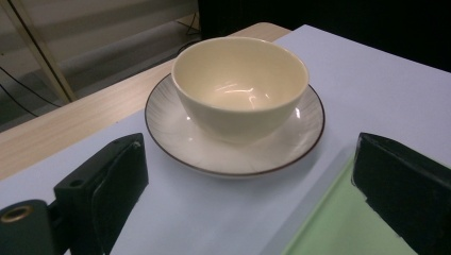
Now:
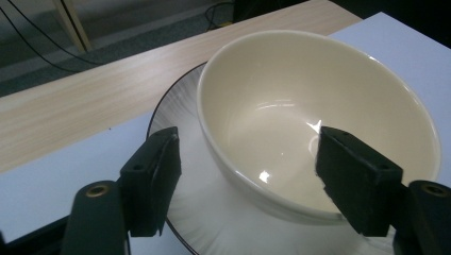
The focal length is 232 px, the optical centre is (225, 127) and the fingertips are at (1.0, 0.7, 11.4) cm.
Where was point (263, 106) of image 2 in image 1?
[218, 88]
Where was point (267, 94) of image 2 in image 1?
[219, 79]
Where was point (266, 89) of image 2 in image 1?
[219, 78]
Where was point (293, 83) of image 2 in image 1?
[236, 71]
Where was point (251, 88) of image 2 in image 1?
[208, 78]
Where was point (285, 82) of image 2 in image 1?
[231, 71]
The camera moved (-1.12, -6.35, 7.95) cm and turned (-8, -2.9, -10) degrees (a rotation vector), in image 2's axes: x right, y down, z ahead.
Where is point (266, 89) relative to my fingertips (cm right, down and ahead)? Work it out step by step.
Match in image 1: (219, 78)
Lens distortion: small
With the camera's turn undone = (219, 78) rotated by (8, 2.9, 10) degrees = (243, 44)
Disparity in y = 44 - 89 = -45 px
Pixels from centre = 44 - 127 = -83 px
Depth = (focal length · move down - pixels from centre · move ahead) / disparity = (232 · (-6.35) - (-83) · 7.95) / (-45) = (-1473.2 - (-659.85)) / (-45) = -813.35 / (-45) = 18.1 cm
Right of the camera = (x - centre x) · depth / focal length = (266 - 225) · 18.1 / 232 = 3.2 cm
Down from the camera = (y - centre y) · depth / focal length = (89 - 127) · 18.1 / 232 = -3.0 cm
From the fingertips = (right, down, depth) - fingertips = (3.2, -3.0, 18.1) - (1.0, 0.7, 11.4) = (2.2, -3.7, 6.7) cm
Between the fingers? no
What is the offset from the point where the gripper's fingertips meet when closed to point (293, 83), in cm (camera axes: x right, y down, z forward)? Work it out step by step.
Match in image 1: (236, 71)
Lens distortion: small
With the camera's turn undone = (236, 71) rotated by (8, 2.9, 10) degrees = (261, 39)
Disparity in y = 39 - 83 = -44 px
Pixels from centre = 39 - 127 = -88 px
Depth = (focal length · move down - pixels from centre · move ahead) / disparity = (232 · (-6.35) - (-88) · 7.95) / (-44) = (-1473.2 - (-699.6)) / (-44) = -773.6 / (-44) = 17.6 cm
Right of the camera = (x - centre x) · depth / focal length = (293 - 225) · 17.6 / 232 = 5.2 cm
Down from the camera = (y - centre y) · depth / focal length = (83 - 127) · 17.6 / 232 = -3.3 cm
From the fingertips = (right, down, depth) - fingertips = (5.2, -3.3, 17.6) - (1.0, 0.7, 11.4) = (4.2, -4.0, 6.2) cm
Between the fingers? no
